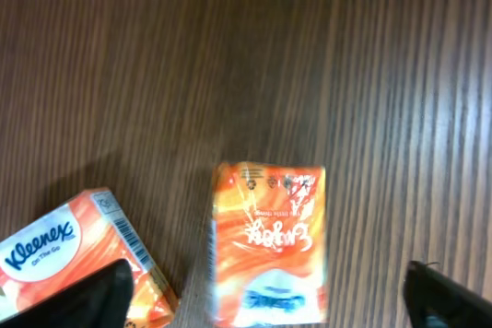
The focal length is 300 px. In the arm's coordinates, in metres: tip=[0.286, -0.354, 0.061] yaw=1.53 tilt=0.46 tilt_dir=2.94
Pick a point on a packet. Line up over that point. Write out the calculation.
Packet: pixel (83, 236)
Where the gripper would land: (258, 232)
Offset right in the picture ~ -0.081 m
Offset up in the picture ~ 0.003 m
Picture right, in the arm's axes = (cos(yaw), sin(yaw)) = (cos(1.53), sin(1.53)) = (0.041, 0.999)
Picture up, in the arm's axes = (-sin(yaw), cos(yaw)) = (-0.999, 0.041)
Move = offset right * picture right + offset up * picture up = -0.081 * (0.041, 0.999) + 0.003 * (-0.999, 0.041) = (-0.006, -0.081) m
New position = tip + move = (0.286, -0.354) + (-0.006, -0.081) = (0.280, -0.435) m
Length of the move = sqrt((-0.006)**2 + (-0.081)**2) = 0.081 m
Lined up before the move (within 0.02 m)? 0.081 >= 0.02, so no
